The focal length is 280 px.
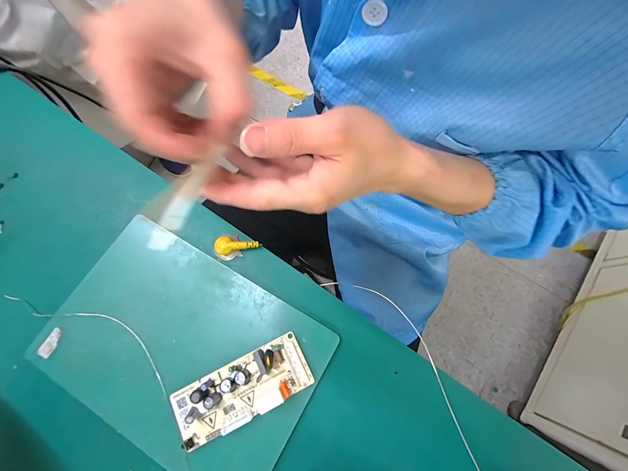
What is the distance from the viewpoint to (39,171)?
28.9 centimetres

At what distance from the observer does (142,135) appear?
0.147 metres

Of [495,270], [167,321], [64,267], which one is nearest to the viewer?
[167,321]

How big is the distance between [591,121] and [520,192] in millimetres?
72

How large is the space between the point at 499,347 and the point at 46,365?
111.4 cm

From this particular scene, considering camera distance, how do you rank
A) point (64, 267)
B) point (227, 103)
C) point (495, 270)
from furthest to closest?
point (495, 270) → point (64, 267) → point (227, 103)

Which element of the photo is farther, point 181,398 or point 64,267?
point 64,267

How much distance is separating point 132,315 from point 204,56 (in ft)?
0.689

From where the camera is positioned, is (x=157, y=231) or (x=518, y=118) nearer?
(x=518, y=118)

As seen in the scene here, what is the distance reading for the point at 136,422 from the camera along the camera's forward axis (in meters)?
0.212

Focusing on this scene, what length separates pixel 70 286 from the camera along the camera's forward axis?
0.248 m

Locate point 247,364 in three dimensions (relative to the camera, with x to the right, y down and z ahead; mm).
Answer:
(-52, 102, 220)

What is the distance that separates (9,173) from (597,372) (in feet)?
3.660

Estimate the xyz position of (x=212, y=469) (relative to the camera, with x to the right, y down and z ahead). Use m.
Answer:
(-0.074, 0.171, 0.202)

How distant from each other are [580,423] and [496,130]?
795 millimetres

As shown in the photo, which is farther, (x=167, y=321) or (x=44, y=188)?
(x=44, y=188)

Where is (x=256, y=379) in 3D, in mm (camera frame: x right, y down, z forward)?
(-45, 112, 217)

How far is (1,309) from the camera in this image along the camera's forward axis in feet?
0.812

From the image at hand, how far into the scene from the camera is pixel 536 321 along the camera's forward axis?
0.930 meters

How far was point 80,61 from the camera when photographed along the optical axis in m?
0.636

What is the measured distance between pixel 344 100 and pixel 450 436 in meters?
0.314

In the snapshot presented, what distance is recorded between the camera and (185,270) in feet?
0.813

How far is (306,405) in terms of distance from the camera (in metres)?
0.214
